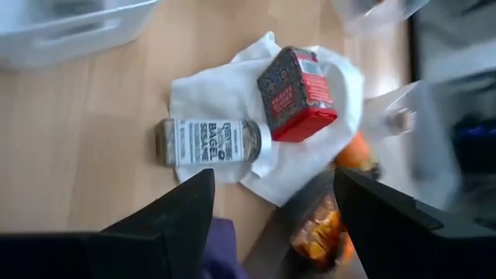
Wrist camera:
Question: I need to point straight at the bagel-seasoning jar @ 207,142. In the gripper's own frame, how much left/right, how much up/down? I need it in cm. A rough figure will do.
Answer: It's 5 centimetres left and 3 centimetres down.

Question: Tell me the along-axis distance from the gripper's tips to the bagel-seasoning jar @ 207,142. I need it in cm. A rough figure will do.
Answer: About 12 centimetres.

